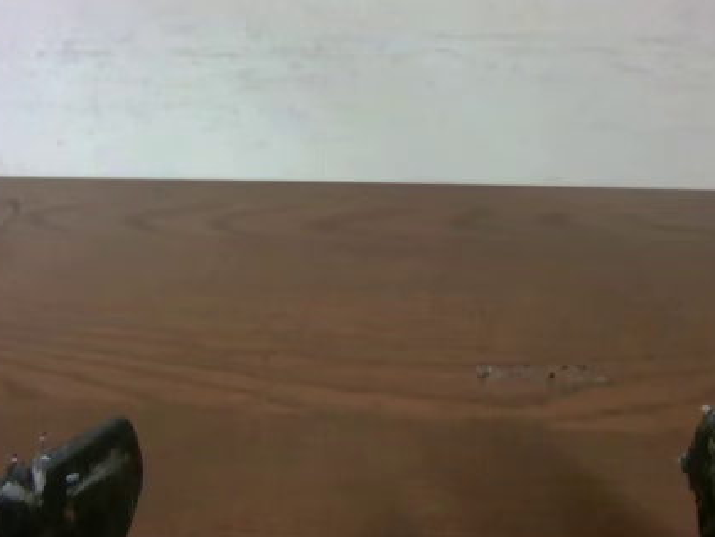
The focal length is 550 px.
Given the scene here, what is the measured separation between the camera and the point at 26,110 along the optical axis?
2.136 ft

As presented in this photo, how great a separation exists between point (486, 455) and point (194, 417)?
17.4cm

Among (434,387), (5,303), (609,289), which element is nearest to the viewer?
(434,387)

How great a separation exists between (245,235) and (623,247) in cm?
35.1

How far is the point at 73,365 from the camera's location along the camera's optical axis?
38.8cm

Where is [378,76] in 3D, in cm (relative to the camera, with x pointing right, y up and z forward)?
(2.3, 19.8, 56.8)

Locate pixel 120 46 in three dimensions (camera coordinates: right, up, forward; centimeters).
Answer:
(-24.7, 23.2, 59.5)

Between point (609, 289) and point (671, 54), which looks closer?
point (609, 289)

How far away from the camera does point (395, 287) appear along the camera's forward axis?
1.457ft

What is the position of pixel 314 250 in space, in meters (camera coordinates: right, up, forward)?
(-0.038, 0.016, 0.504)

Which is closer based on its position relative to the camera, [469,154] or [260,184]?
[469,154]

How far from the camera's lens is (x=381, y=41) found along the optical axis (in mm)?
550

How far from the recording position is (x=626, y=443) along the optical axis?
0.294 m

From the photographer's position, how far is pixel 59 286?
0.476 meters

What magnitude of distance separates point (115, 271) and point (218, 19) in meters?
0.273

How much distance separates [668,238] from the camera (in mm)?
484

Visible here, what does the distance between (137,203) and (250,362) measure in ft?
1.041

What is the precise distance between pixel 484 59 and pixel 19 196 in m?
0.533

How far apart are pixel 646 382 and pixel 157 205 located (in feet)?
1.649

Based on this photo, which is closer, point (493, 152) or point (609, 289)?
point (609, 289)

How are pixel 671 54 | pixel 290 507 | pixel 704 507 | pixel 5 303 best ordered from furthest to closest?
pixel 671 54, pixel 5 303, pixel 290 507, pixel 704 507

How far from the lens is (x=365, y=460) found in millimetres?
301

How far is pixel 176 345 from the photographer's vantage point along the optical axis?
39.8 cm
